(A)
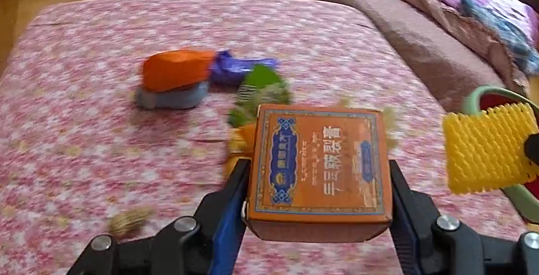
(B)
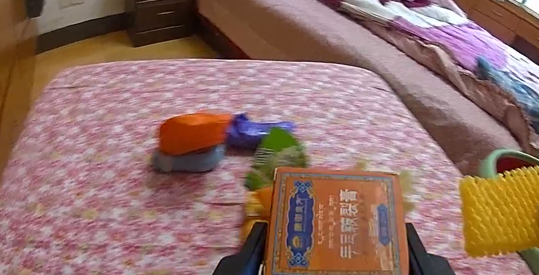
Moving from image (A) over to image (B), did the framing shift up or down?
Up.
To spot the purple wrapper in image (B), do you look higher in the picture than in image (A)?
No.
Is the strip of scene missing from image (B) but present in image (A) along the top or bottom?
Bottom.
